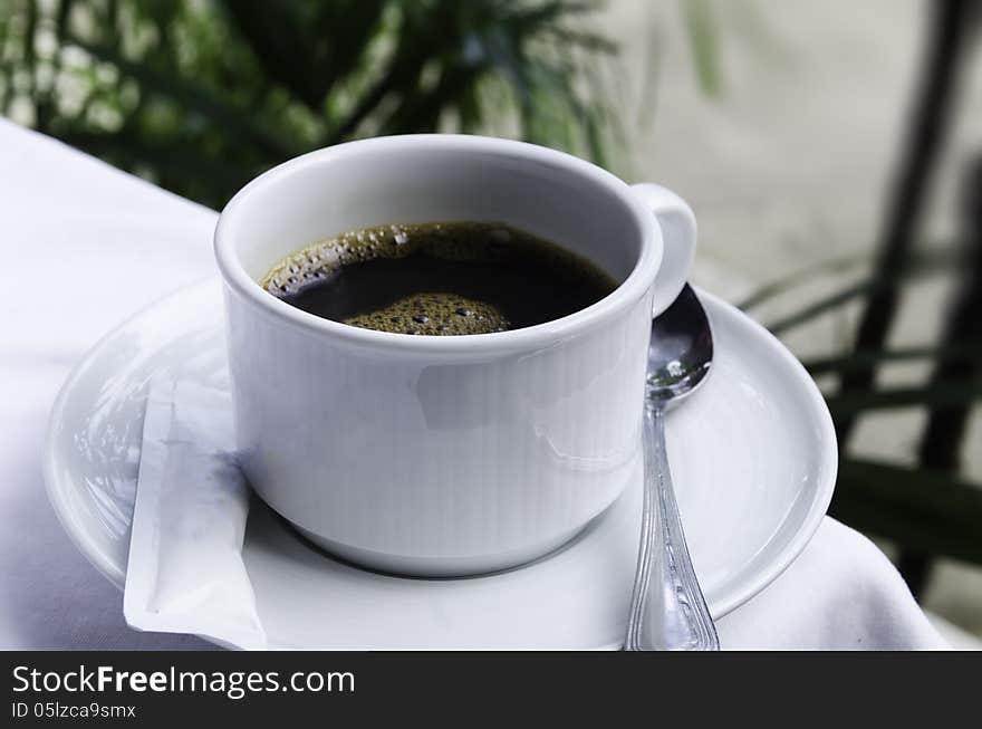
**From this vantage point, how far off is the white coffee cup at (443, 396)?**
Approx. 30.8cm.

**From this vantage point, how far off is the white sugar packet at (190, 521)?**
Approx. 32.7cm.

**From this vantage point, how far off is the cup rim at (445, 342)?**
Approx. 30.2cm.

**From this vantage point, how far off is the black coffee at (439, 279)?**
Approx. 38.3cm.

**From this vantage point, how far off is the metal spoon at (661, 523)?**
Approx. 33.6cm.

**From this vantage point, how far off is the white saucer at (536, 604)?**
Approx. 32.3cm.

